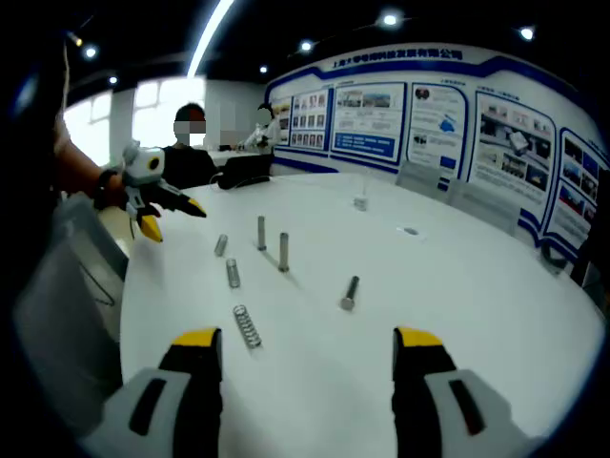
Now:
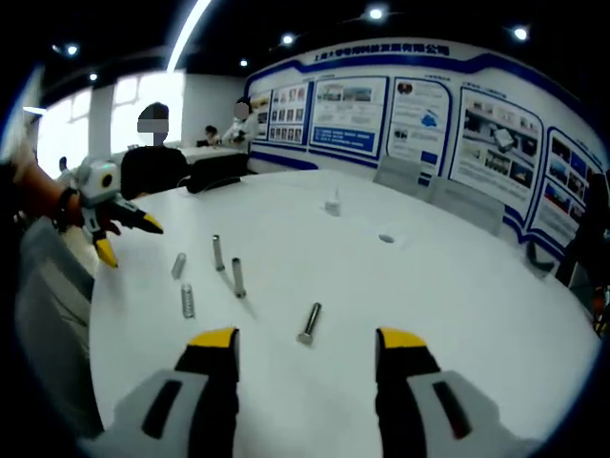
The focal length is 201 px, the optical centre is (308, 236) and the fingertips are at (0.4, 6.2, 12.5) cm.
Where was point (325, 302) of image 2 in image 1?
[361, 277]
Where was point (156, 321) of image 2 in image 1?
[199, 291]
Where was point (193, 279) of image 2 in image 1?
[235, 256]
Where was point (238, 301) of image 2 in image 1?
[282, 275]
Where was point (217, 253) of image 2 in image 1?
[261, 233]
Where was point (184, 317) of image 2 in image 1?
[230, 287]
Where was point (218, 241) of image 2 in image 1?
[263, 222]
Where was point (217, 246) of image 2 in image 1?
[262, 227]
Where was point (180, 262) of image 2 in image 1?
[222, 242]
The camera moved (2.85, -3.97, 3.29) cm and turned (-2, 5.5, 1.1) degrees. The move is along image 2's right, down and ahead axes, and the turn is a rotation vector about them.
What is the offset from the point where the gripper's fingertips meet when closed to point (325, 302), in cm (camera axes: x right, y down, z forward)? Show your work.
In image 1: (361, 277)
Lens distortion: small
Corrected for the turn = (361, 277) rotated by (2, -5.5, -1.1) degrees = (341, 268)
Parallax in y = 268 - 302 = -34 px
Pixels from centre = 268 - 236 = 32 px
Depth = (focal length * move down - pixels from centre * move ahead) / parallax = (201 * (-3.97) - 32 * 3.29) / (-34) = (-797.97 - 105.28) / (-34) = -903.25 / (-34) = 26.6 cm
Right of the camera: about 2.4 cm
Down from the camera: about 9.2 cm
Offset = (right, down, depth) - fingertips = (2.4, 9.2, 26.6) - (0.4, 6.2, 12.5) = (2.0, 3.0, 14.1) cm
Between the fingers? no
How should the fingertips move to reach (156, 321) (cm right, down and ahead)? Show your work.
In image 1: (199, 291)
Lens distortion: too large to triangulate
Estimated depth: about 18.3 cm
Right of the camera: about -19.1 cm
Down from the camera: about 10.7 cm
Offset = (right, down, depth) - fingertips = (-19.1, 10.7, 18.3) - (0.4, 6.2, 12.5) = (-19.5, 4.5, 5.8) cm
Between the fingers? no
